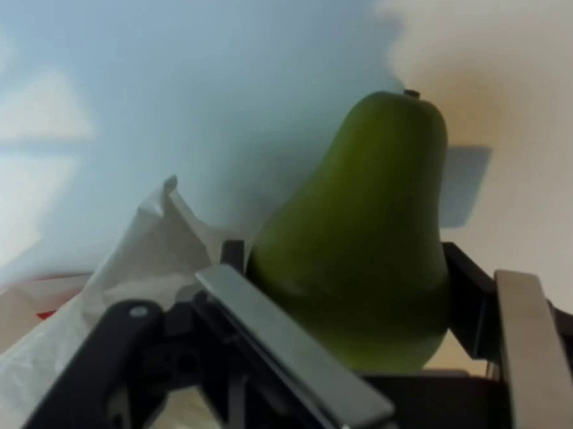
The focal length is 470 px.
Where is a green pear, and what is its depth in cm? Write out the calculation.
Location: (354, 242)
Edge pixels: (309, 175), (448, 279)
Size in the image = √((448 − 309)² + (279 − 175)²) = 174 px
Real size ≈ 5.0 cm
Distance from the camera = focal length × real size / size in the image = 470 × 5.0 / 174 = 13.5 cm
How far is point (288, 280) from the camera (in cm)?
12.8
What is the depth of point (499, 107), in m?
0.173
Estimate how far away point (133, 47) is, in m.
0.159
